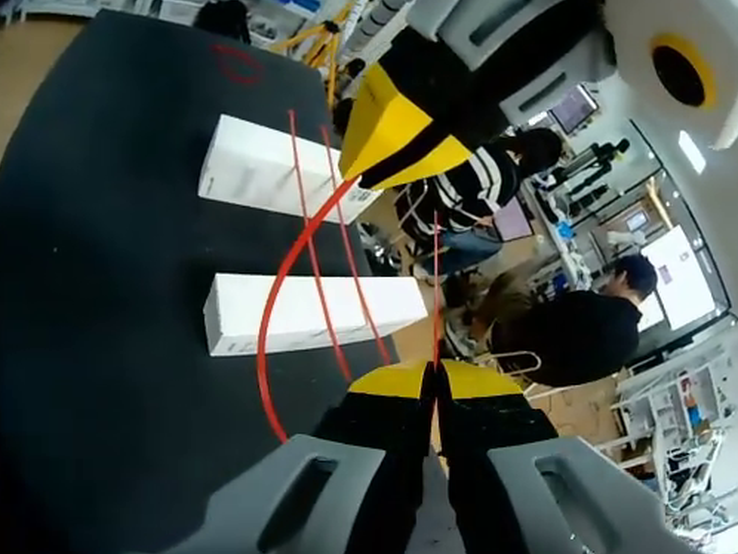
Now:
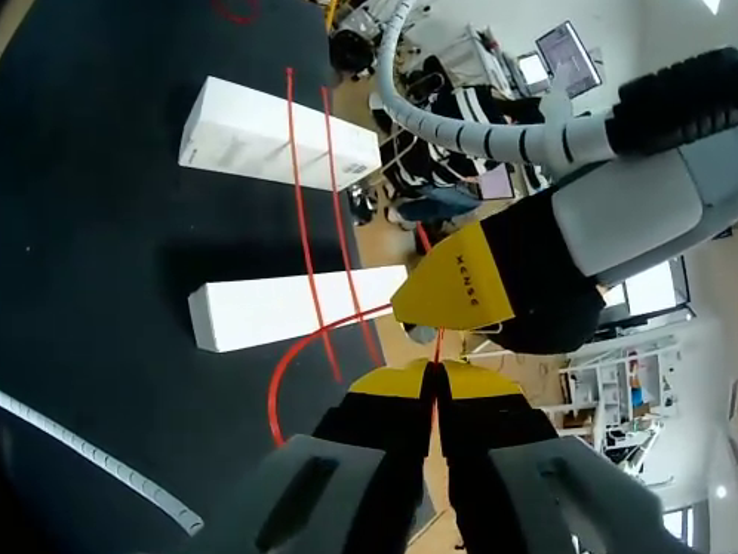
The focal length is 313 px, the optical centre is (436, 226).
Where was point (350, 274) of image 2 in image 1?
[357, 280]
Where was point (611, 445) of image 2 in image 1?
[675, 468]
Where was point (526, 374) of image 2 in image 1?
[576, 414]
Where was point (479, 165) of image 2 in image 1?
[492, 203]
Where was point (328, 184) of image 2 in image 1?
[335, 215]
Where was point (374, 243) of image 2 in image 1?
hidden
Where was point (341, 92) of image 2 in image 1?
hidden
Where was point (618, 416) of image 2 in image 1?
[678, 439]
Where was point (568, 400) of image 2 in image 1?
[623, 434]
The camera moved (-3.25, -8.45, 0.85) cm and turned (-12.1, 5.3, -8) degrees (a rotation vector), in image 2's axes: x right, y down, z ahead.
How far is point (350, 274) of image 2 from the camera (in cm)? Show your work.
Match in image 1: (357, 280)
Lens distortion: small
Without the rotation = (357, 280) rotated by (12.1, -5.3, 8) degrees = (324, 200)
Disparity in y = 200 - 274 = -74 px
Pixels from centre = 200 - 226 = -26 px
Depth = (focal length * move down - pixels from centre * move ahead) / disparity = (313 * (-8.45) - (-26) * 0.85) / (-74) = (-2644.85 - (-22.1)) / (-74) = -2622.75 / (-74) = 35.4 cm
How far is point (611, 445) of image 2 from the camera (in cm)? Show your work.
Match in image 1: (675, 468)
Lens distortion: too large to triangulate
Depth by eye ~ 321.4 cm
